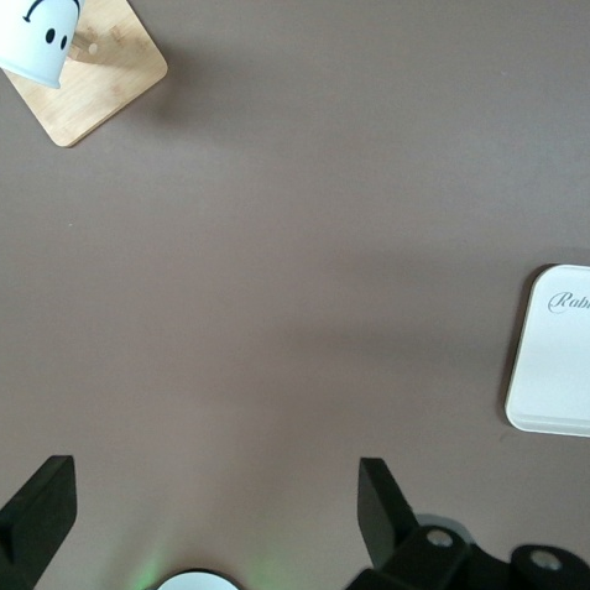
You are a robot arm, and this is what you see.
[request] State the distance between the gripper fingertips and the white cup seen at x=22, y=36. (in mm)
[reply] 287
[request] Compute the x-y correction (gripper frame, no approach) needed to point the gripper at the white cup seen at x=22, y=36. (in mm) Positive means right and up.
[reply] -127, 213
